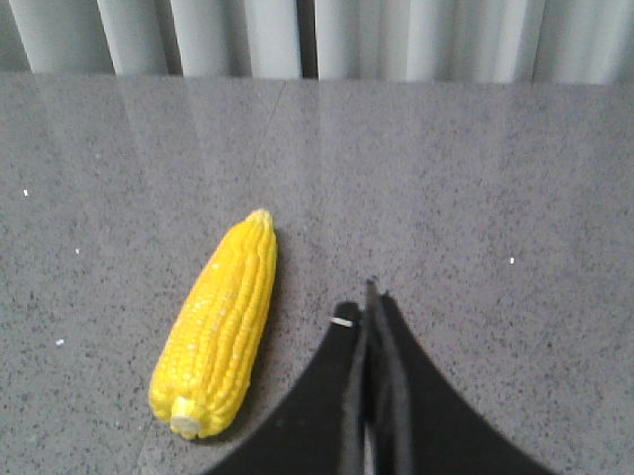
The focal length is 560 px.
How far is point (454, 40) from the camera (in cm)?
70.1
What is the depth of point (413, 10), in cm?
66.7
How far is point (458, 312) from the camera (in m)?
0.386
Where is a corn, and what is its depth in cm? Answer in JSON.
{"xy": [201, 373], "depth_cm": 29.0}
